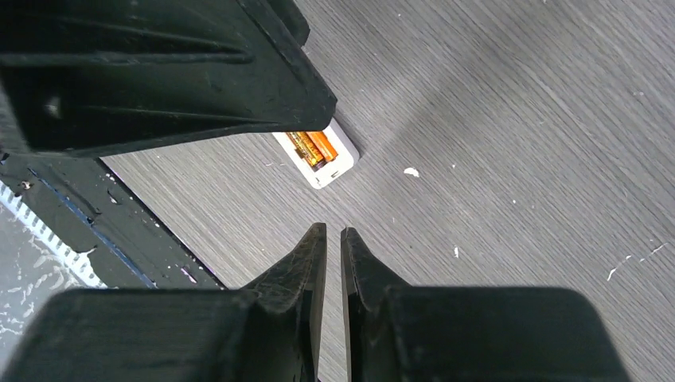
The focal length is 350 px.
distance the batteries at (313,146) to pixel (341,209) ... 5.5 cm
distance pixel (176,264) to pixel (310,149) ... 18.4 cm
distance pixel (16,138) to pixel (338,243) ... 21.0 cm
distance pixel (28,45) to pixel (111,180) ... 27.8 cm
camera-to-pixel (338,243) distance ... 26.3 cm
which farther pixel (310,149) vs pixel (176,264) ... pixel (176,264)
